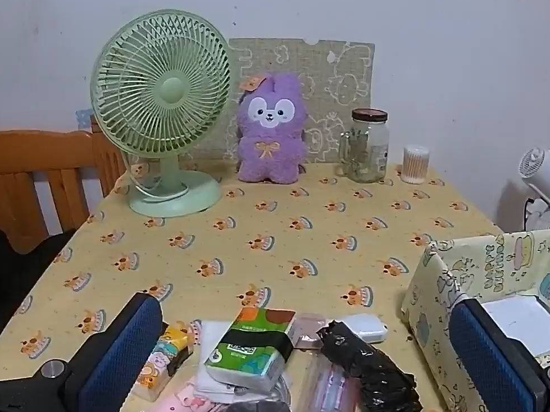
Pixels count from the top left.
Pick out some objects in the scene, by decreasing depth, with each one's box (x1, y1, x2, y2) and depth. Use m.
cotton swab container: [401, 145, 430, 184]; 0.703 m
glass jar: [339, 108, 389, 183]; 0.679 m
purple plush toy: [237, 73, 307, 184]; 0.657 m
green desk fan: [91, 10, 230, 217]; 0.417 m
green tissue pack: [205, 307, 296, 393]; 0.247 m

